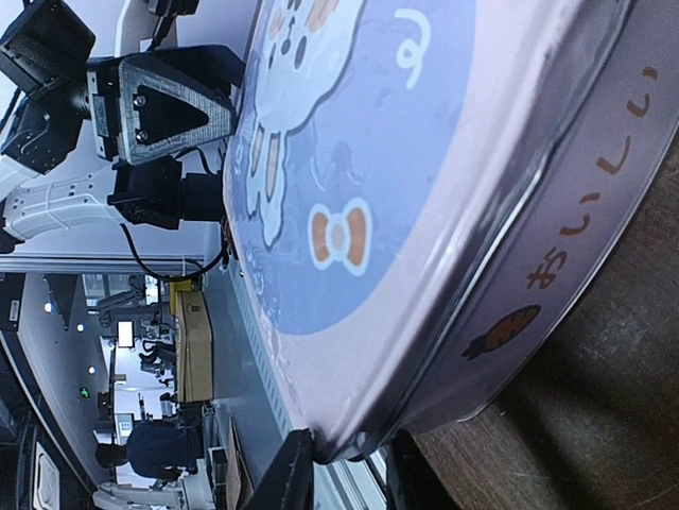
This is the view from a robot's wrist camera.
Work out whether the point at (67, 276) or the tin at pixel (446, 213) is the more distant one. The point at (67, 276)
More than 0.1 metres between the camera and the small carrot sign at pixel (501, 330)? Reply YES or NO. NO
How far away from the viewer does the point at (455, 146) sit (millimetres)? 47 millimetres
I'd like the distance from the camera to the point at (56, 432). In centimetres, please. 335.0 centimetres
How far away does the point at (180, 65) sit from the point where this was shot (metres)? 0.194 metres
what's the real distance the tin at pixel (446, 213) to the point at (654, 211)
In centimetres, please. 6.1 centimetres
